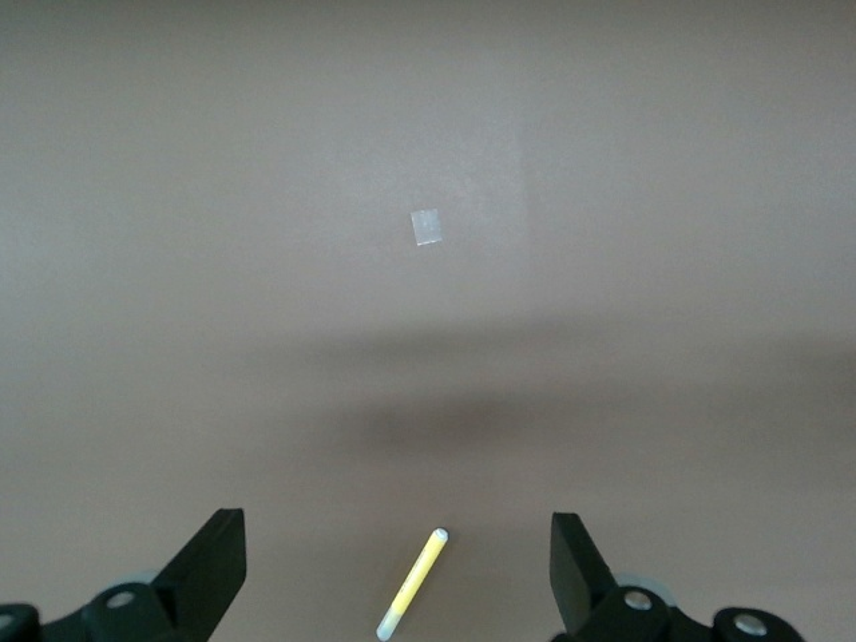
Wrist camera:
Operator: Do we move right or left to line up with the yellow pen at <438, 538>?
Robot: Right.
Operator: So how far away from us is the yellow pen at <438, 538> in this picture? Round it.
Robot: 20 inches.
